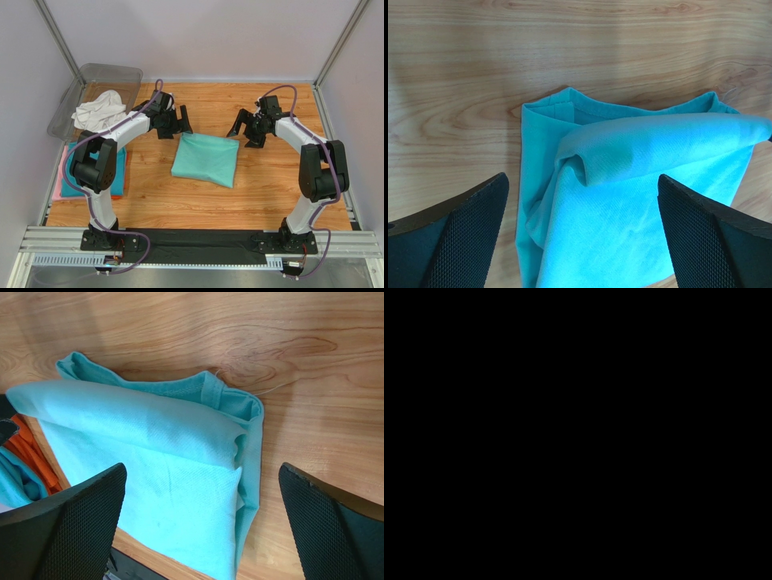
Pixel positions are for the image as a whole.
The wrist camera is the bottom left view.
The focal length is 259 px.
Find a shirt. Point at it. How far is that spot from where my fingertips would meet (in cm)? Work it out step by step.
Where the fingertips would meet: at (204, 464), depth ~ 14.9 cm
Shirt: at (156, 466), depth ~ 21.8 cm
Forward = object depth - fingertip depth = 21.8 - 14.9 = 6.9 cm
Right of the fingertips ~ -4.0 cm
Down from the fingertips ~ 0.9 cm
Straight-line distance = sqrt(forward**2 + right**2 + down**2) = sqrt(6.9**2 + (-4.0)**2 + 0.9**2) = 8.0 cm
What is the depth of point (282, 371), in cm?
16.0
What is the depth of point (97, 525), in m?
0.11
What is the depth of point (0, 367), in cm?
40.5
